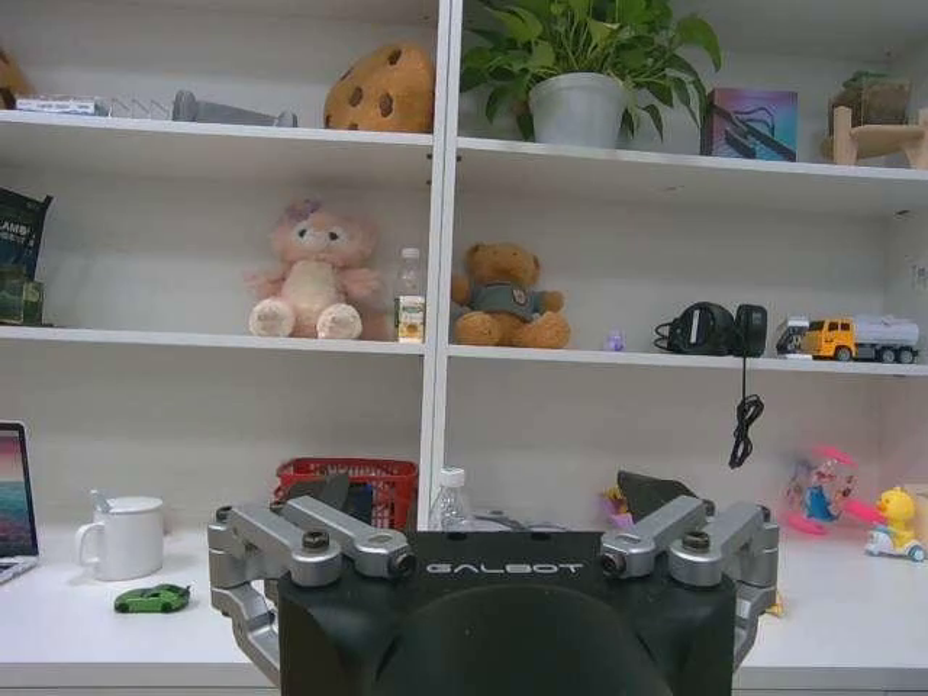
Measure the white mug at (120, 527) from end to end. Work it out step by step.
True size: about 11.3 cm
Endpoints: (117, 580), (122, 496)
Apparent size = sqrt((122 - 117)^2 + (580 - 496)^2) = 84 px
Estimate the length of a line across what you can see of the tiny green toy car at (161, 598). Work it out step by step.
True size: about 8.4 cm
Endpoints: (114, 600), (188, 597)
Apparent size = sqrt((188 - 114)^2 + (600 - 597)^2) = 74 px
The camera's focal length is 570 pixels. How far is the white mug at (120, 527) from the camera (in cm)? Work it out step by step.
Depth = focal length * true size / apparent size = 570 * 11.3 / 84 = 76.7 cm
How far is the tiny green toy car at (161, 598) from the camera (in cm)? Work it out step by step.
Depth = focal length * true size / apparent size = 570 * 8.4 / 74 = 64.7 cm
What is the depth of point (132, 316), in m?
1.131
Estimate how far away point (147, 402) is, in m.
1.126
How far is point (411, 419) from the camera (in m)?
1.161
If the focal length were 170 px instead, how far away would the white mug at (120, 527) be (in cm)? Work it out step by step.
Depth = focal length * true size / apparent size = 170 * 11.3 / 84 = 22.9 cm
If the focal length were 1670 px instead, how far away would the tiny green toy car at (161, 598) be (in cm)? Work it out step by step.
Depth = focal length * true size / apparent size = 1670 * 8.4 / 74 = 189.6 cm
